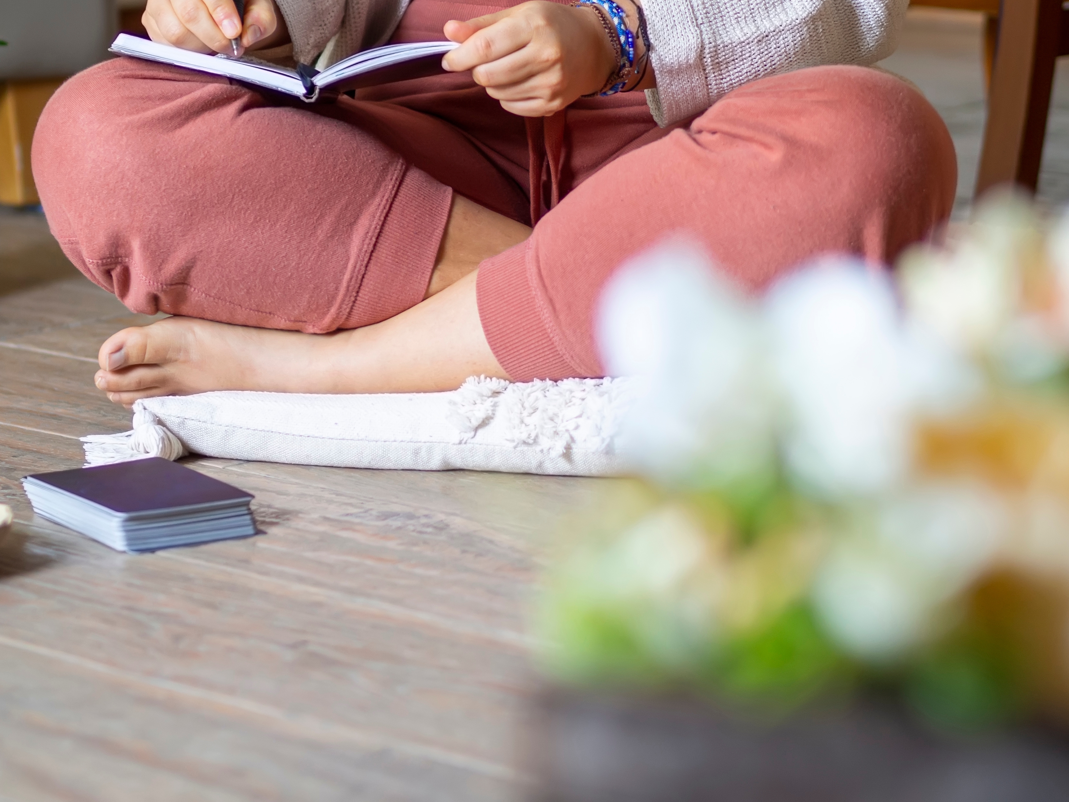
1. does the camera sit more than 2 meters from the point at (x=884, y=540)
nope
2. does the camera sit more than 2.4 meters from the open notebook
nope
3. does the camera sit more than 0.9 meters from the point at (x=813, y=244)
yep
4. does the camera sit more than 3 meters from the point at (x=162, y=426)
nope
